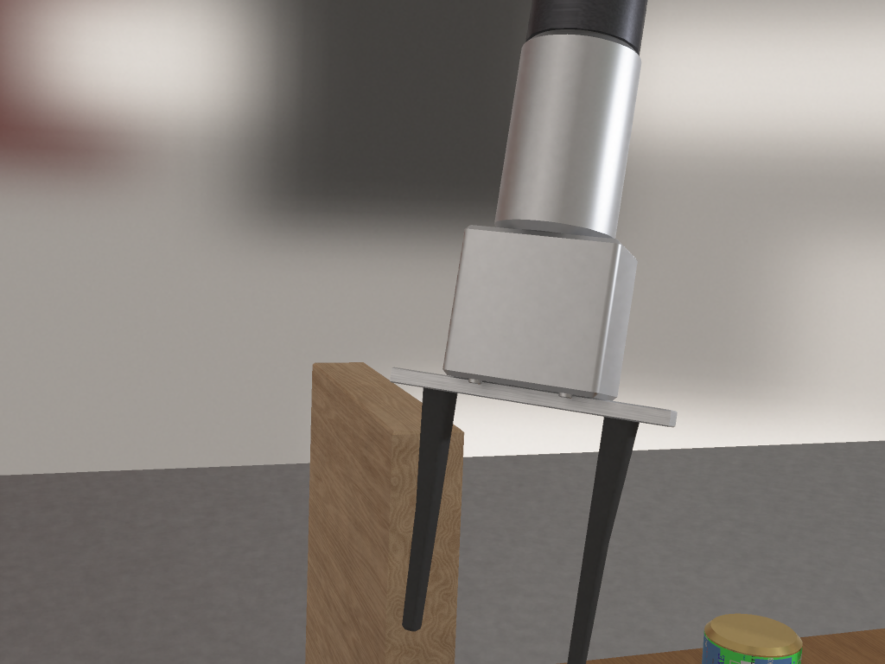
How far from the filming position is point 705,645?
71.1cm

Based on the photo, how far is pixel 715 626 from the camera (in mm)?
715

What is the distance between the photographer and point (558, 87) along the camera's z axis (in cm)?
36.1

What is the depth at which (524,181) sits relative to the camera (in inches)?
14.33

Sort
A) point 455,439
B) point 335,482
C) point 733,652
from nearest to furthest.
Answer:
point 733,652, point 455,439, point 335,482

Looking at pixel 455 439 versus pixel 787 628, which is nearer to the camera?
pixel 787 628

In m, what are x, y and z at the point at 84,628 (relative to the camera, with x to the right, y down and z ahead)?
(-1.066, 0.881, 3.016)

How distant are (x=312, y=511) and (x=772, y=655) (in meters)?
1.468

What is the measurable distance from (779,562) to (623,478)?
377.1cm

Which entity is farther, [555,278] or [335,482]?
[335,482]

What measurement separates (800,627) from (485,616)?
1.007 m

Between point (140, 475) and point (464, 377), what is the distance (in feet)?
15.010

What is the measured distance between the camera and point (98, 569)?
11.458 ft

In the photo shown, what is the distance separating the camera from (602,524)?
1.175 ft

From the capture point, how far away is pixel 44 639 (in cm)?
293.0

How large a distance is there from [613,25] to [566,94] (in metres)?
0.031

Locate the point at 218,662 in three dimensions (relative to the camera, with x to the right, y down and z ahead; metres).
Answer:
(-0.625, 0.921, 2.826)

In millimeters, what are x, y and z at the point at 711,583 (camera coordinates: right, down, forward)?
(954, 889, 3592)

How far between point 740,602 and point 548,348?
3.342 metres

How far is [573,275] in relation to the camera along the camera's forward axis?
35.6cm

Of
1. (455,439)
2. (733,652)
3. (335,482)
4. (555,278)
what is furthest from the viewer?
(335,482)

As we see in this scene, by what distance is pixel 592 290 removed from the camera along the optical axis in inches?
13.90
